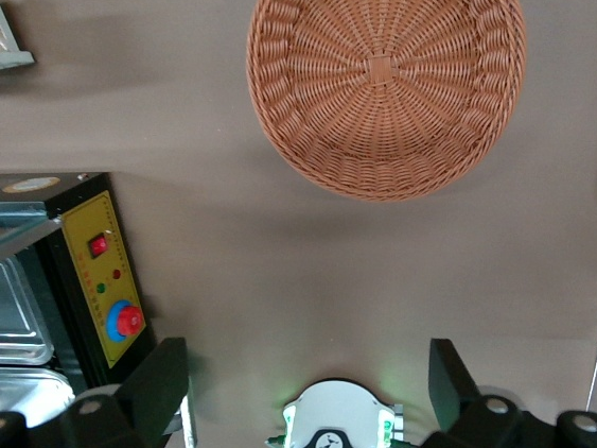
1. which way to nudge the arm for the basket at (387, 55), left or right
Right, as far as I can tell.
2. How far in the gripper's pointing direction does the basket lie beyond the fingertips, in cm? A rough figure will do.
Around 34 centimetres to go.
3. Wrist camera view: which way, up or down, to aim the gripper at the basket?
The gripper should go up.
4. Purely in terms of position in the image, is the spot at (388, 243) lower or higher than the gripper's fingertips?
The spot at (388, 243) is higher in the image.
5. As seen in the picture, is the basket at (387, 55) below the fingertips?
No.
